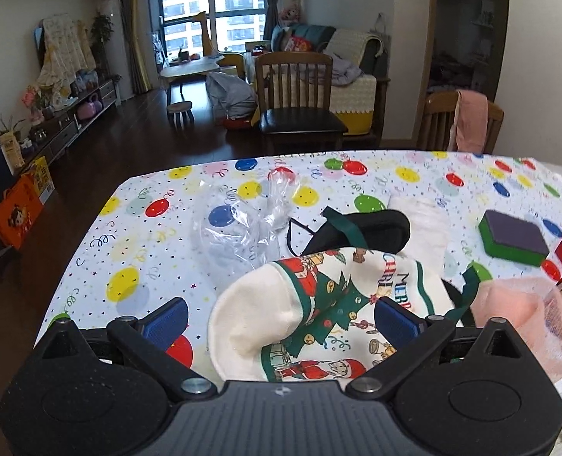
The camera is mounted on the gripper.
In the real scene, the spot at (447, 240) and the spot at (64, 143) are separated by 3.17 m, point to point.
The straight-line distance between the spot at (298, 289) and the spot at (275, 79) is 1.70 m.
From the viewpoint, the spot at (277, 203) is farther than the spot at (447, 240) by approximately 0.06 m.
The spot at (277, 203) lies at a distance from the spot at (296, 119) of about 1.25 m.
In camera coordinates, the spot at (275, 79) has a depth of 1.57 m.
